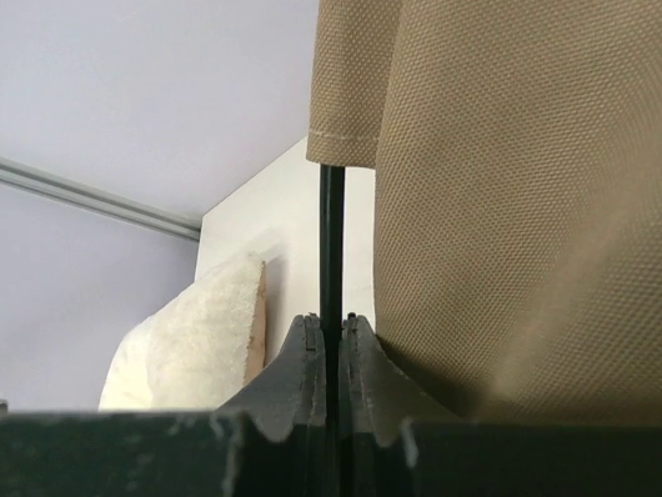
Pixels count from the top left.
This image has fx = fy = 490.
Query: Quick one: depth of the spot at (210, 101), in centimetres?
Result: The distance between the lens and the spot at (210, 101) is 63 centimetres.
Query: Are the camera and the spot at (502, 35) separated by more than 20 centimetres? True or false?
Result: false
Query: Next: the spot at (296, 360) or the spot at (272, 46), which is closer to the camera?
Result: The nearer to the camera, of the spot at (296, 360) and the spot at (272, 46), is the spot at (296, 360).
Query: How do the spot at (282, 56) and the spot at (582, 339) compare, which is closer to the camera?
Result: Comparing the spot at (282, 56) with the spot at (582, 339), the nearer to the camera is the spot at (582, 339).
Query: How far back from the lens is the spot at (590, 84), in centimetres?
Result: The z-distance from the camera to the spot at (590, 84) is 10 centimetres.
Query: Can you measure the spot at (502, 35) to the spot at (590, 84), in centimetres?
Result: In the real scene, the spot at (502, 35) and the spot at (590, 84) are separated by 2 centimetres, point to point.
